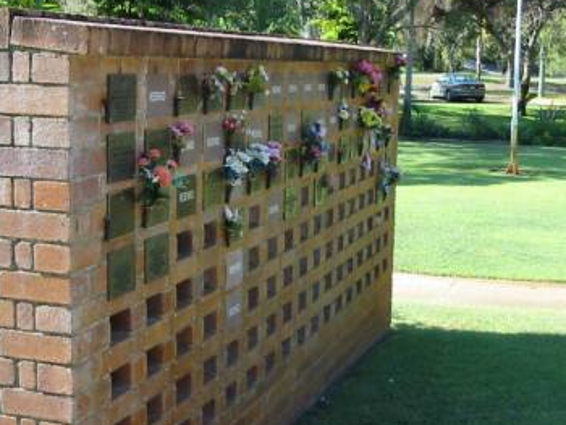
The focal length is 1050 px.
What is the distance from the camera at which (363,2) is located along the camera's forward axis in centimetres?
3826

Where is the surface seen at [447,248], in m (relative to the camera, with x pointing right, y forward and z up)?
(2.06, 13.08, -0.45)

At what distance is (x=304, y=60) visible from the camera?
5.51m

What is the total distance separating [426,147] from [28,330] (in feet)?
95.7

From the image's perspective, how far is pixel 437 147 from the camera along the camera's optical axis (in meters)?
32.1

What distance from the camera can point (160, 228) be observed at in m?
3.97

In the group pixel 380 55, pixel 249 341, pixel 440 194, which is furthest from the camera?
pixel 440 194

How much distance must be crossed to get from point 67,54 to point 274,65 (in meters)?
2.06

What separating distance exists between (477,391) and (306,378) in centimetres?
116

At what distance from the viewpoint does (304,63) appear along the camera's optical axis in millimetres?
5606

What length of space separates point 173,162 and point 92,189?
55 centimetres

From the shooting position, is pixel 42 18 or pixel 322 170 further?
pixel 322 170

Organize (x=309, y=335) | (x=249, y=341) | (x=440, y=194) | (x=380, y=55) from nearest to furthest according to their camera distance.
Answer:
1. (x=249, y=341)
2. (x=309, y=335)
3. (x=380, y=55)
4. (x=440, y=194)

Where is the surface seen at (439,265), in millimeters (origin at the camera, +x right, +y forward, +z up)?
(1778, 11865, -608)

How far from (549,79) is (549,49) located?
18.6 meters

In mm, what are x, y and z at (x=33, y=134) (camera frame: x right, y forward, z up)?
(-767, 3235, 238)

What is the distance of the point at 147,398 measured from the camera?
395 centimetres

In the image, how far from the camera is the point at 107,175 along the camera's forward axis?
3484 mm

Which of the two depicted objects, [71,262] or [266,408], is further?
[266,408]

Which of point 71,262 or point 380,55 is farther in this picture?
point 380,55

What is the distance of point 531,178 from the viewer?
23.2m

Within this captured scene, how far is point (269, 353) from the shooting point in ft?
17.5

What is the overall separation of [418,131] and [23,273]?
33257mm
